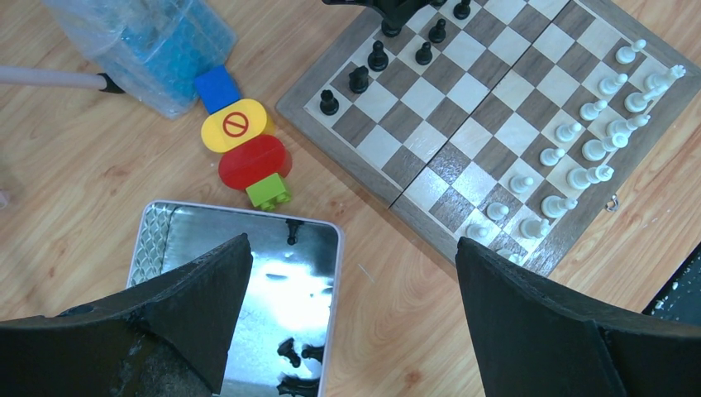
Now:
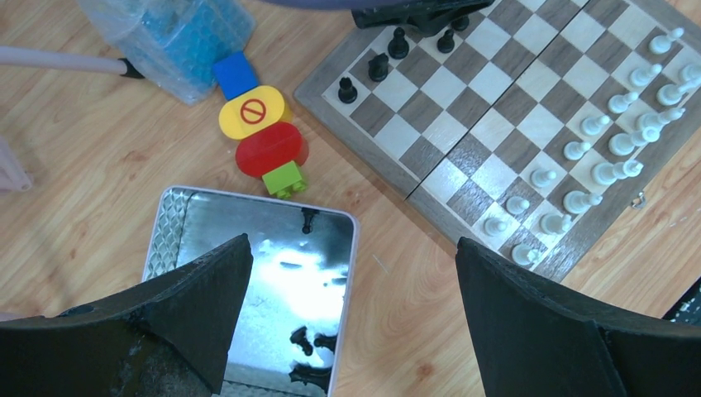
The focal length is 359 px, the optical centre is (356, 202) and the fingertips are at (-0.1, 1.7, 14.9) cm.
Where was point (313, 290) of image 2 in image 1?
[300, 301]
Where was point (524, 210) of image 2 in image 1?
[504, 216]
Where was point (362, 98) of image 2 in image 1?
[344, 110]
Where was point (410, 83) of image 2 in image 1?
[390, 95]
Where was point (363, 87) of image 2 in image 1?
[344, 98]
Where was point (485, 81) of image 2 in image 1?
[463, 91]
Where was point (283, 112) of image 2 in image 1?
[266, 124]
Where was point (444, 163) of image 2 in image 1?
[425, 171]
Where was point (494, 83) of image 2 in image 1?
[472, 93]
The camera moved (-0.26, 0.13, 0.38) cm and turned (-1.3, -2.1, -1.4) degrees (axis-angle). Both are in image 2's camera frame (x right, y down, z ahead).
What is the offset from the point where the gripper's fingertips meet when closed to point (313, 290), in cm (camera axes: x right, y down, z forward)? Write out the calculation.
Same point in image 1: (300, 301)
Lens distortion: small
Corrected for the turn = (300, 301) rotated by (1.3, 2.1, 1.4) degrees = (311, 291)
Disparity in x = 311 - 313 = -2 px, too small to triangulate
Depth ~ 33.6 cm
Right of the camera = (x - centre x) * depth / focal length = (313 - 356) * 33.6 / 359 = -4.0 cm
Down from the camera = (y - centre y) * depth / focal length = (290 - 202) * 33.6 / 359 = 8.2 cm
From the fingertips = (right, down, depth) - fingertips = (-4.0, 8.2, 33.6) - (-0.1, 1.7, 14.9) = (-3.9, 6.5, 18.7) cm
Between the fingers? no
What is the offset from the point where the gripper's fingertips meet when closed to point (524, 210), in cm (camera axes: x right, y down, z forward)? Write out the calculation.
Same point in image 1: (504, 216)
Lens distortion: small
Corrected for the turn = (504, 216) rotated by (1.3, 2.1, 1.4) degrees = (519, 212)
Disparity in x = 519 - 524 = -5 px, too small to triangulate
Depth ~ 30.6 cm
Right of the camera = (x - centre x) * depth / focal length = (524 - 356) * 30.6 / 359 = 14.3 cm
Down from the camera = (y - centre y) * depth / focal length = (210 - 202) * 30.6 / 359 = 0.7 cm
From the fingertips = (right, down, depth) - fingertips = (14.3, 0.7, 30.6) - (-0.1, 1.7, 14.9) = (14.4, -1.0, 15.7) cm
Between the fingers? no
